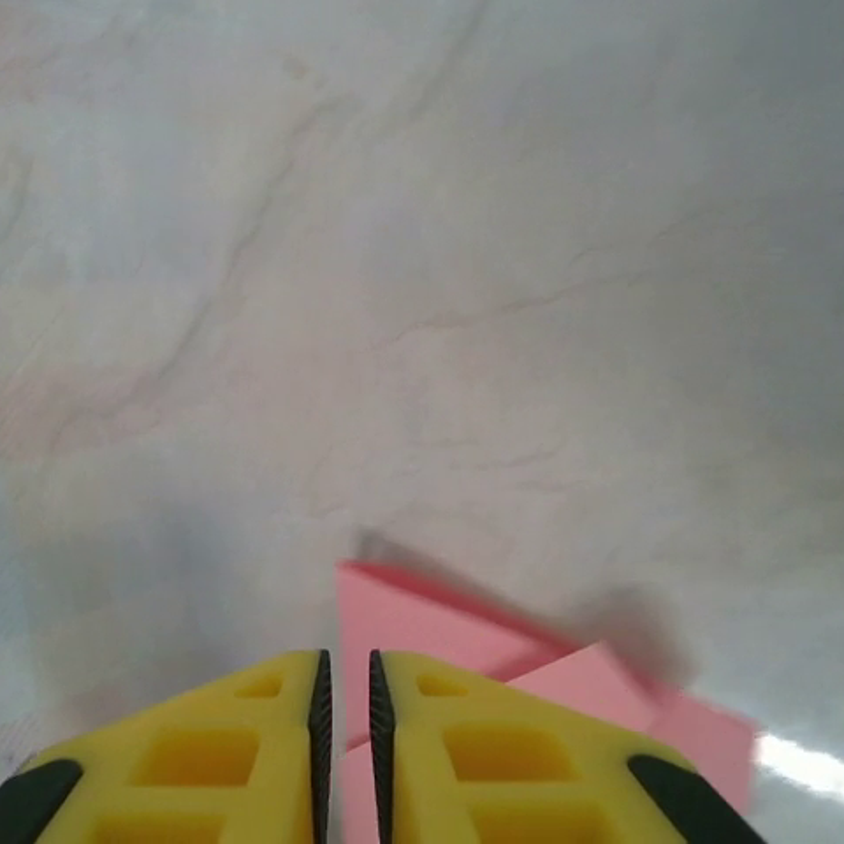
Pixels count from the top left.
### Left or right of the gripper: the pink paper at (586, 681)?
It's right for the pink paper at (586, 681).

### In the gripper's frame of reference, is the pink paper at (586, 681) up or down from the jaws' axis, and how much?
You'd move 1.2 inches down.

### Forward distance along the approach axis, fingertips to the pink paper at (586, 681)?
1.2 inches from the fingertips.

